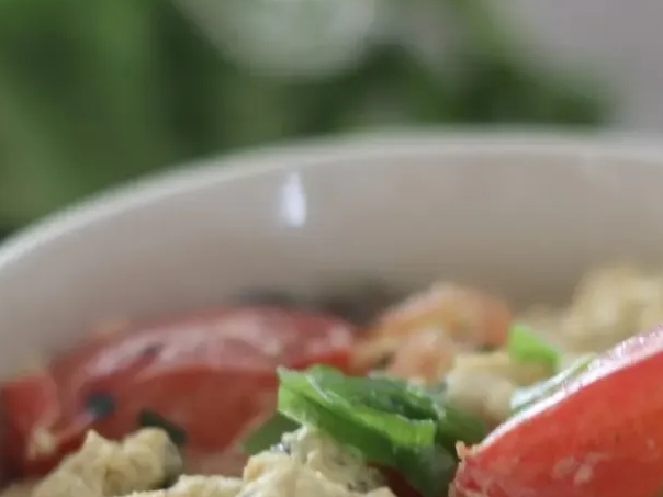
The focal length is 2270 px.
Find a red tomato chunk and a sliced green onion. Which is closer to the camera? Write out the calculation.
Red tomato chunk: at (166, 380), depth ≈ 28.9 cm
Sliced green onion: at (382, 421), depth ≈ 25.2 cm
Compare the depths: 25.2 < 28.9
Closer: sliced green onion
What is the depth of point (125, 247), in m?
0.32
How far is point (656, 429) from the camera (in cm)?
24.2
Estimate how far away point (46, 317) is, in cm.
30.4
